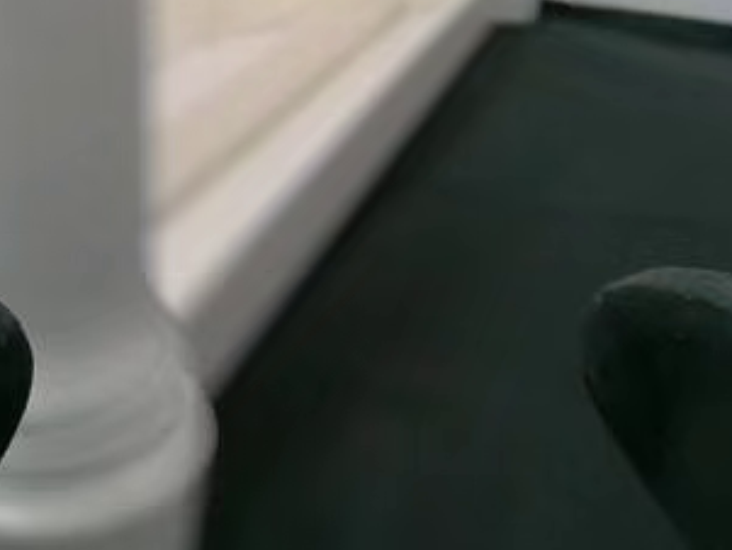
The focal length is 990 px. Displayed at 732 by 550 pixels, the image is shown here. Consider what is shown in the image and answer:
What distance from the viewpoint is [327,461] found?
0.223m

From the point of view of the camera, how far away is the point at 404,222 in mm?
348

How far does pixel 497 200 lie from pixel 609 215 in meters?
0.042

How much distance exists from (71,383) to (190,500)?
0.033 meters

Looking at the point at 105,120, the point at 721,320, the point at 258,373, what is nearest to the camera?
the point at 721,320

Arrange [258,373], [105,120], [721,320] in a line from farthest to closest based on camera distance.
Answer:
[258,373]
[105,120]
[721,320]

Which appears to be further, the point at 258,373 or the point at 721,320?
the point at 258,373

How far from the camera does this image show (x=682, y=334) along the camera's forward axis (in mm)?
90

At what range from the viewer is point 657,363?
0.308 feet

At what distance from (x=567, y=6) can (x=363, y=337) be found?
0.398 meters

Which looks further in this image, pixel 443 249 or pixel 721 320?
pixel 443 249

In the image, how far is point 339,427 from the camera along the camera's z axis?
235 millimetres

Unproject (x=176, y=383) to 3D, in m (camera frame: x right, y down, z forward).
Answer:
(-0.033, 0.018, 0.168)

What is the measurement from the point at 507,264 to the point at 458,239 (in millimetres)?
20

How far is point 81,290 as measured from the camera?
15.2cm

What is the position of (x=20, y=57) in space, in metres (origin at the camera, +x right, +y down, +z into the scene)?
(-0.050, -0.031, 0.137)

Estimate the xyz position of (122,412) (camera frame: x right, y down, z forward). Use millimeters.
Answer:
(-40, 22, 160)

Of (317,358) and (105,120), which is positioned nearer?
(105,120)

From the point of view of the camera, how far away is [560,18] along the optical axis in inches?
24.08

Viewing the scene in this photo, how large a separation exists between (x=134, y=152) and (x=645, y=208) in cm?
28.8

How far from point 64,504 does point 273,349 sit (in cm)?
10.4

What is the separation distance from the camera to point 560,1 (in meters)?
0.607

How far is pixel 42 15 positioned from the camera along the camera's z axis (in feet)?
0.442
